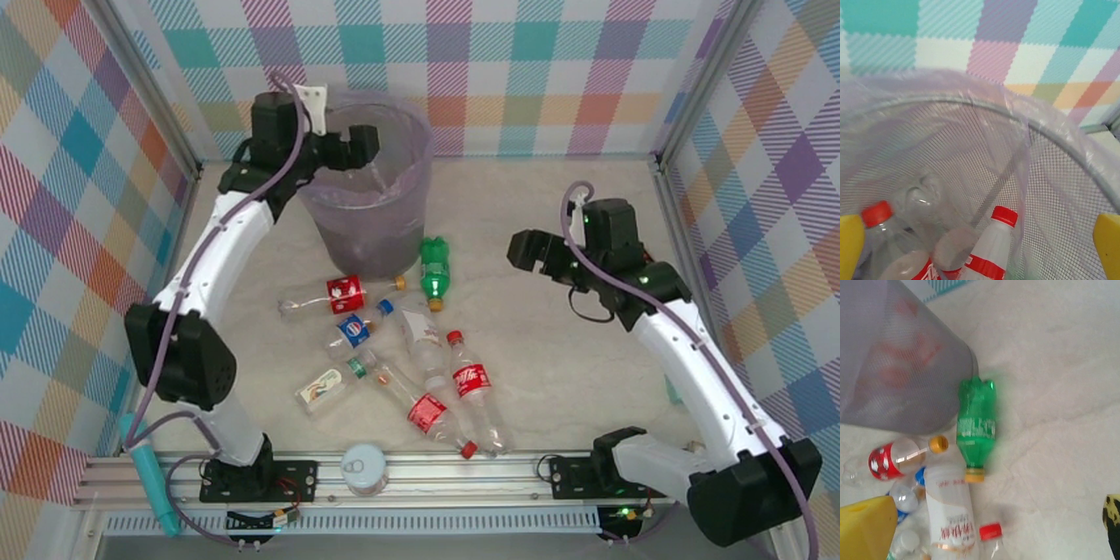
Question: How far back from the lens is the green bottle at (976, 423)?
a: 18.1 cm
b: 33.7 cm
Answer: b: 33.7 cm

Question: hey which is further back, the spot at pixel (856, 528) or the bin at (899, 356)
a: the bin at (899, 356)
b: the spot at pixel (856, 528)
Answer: a: the bin at (899, 356)

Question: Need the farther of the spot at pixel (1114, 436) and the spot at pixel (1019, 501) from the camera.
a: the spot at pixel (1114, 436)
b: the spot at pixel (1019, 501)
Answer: b: the spot at pixel (1019, 501)

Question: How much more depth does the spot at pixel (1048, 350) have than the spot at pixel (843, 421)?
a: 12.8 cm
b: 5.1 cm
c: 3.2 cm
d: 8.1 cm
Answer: d: 8.1 cm

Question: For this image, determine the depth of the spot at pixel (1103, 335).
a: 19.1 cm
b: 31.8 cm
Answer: b: 31.8 cm

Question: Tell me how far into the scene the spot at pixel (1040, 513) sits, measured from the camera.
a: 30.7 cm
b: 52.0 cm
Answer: a: 30.7 cm

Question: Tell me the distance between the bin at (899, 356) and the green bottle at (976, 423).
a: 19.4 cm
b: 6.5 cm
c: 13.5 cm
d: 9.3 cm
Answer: c: 13.5 cm

